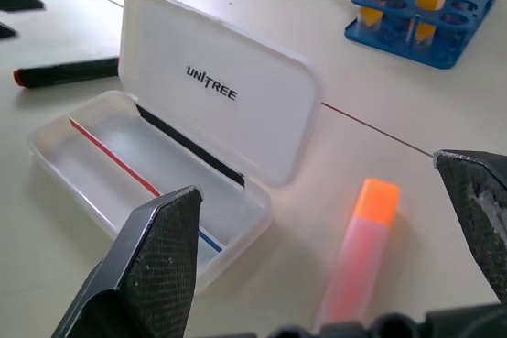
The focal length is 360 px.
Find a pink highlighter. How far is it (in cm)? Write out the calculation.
Position in the image: (359, 253)
Edge pixels: (341, 248), (381, 261)
Size in the image = √((381 - 341)² + (261 - 248)²) = 42 px
Physical size ≈ 2.7 cm
Depth = focal length × physical size / size in the image = 360 × 2.7 / 42 = 23.1 cm
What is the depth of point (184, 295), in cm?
8.5
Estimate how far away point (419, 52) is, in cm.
39.5
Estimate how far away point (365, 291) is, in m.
0.217
